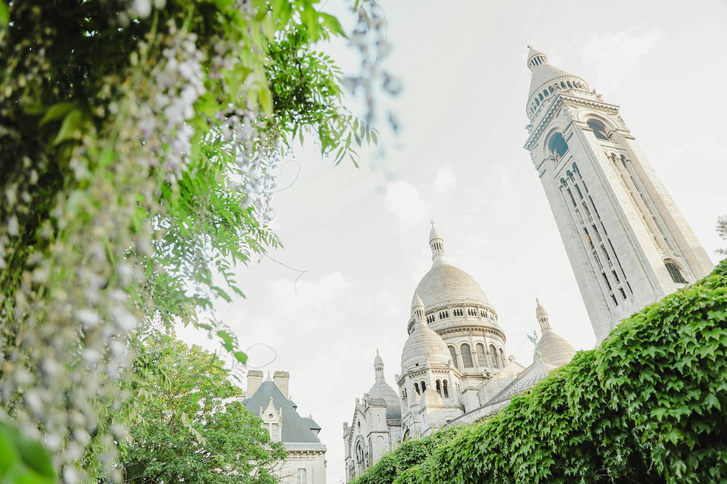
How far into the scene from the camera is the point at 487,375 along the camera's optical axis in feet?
228

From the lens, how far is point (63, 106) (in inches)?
76.2

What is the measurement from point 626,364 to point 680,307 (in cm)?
146

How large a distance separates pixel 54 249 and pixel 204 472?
22876 millimetres

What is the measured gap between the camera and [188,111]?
230 centimetres

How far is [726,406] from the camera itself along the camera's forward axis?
298 inches

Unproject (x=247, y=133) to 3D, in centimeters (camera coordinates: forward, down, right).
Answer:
(371, -90, -96)

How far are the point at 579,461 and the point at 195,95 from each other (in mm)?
11493

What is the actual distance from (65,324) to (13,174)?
77cm

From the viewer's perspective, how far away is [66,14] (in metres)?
2.60

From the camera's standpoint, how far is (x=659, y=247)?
45125 mm

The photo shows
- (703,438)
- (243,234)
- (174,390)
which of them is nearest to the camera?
(243,234)

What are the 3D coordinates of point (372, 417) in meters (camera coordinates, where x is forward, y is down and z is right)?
(66.38, 26.03, 1.35)

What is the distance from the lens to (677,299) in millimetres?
8602

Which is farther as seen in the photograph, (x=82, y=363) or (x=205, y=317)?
(x=205, y=317)

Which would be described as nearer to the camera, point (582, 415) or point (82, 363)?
point (82, 363)

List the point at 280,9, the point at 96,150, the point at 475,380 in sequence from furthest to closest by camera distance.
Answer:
the point at 475,380 → the point at 280,9 → the point at 96,150

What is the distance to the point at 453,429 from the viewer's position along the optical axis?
31891mm

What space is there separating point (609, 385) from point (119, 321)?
30.8ft

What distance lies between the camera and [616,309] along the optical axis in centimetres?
4509

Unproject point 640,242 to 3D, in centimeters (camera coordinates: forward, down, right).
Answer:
(4294, 5, 2658)

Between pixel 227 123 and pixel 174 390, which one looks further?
pixel 174 390

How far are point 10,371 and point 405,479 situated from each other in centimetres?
2007
